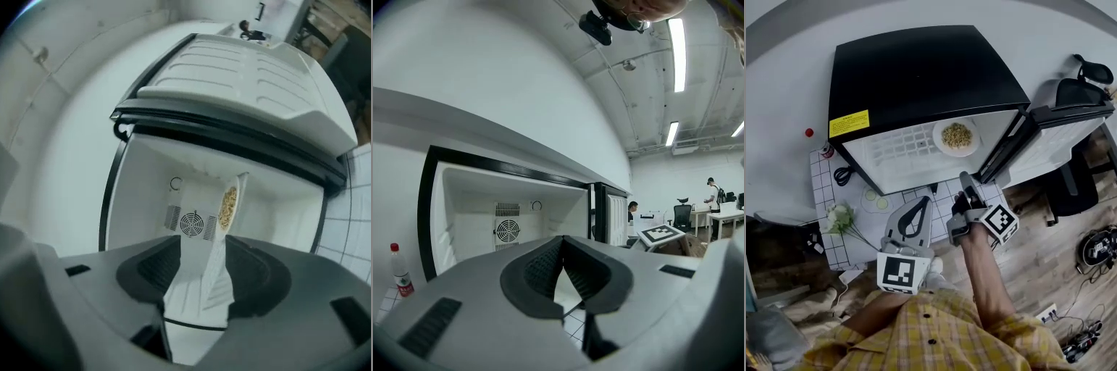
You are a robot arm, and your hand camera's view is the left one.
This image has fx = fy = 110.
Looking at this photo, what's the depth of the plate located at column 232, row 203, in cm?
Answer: 19.9 centimeters
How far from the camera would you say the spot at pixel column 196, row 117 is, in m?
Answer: 0.125 meters
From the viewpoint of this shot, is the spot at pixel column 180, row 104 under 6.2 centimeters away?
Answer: No
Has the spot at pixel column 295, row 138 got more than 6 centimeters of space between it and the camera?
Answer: Yes
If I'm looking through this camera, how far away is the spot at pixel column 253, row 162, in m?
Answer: 0.157 meters
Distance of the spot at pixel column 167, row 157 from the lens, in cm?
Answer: 25.5 centimeters
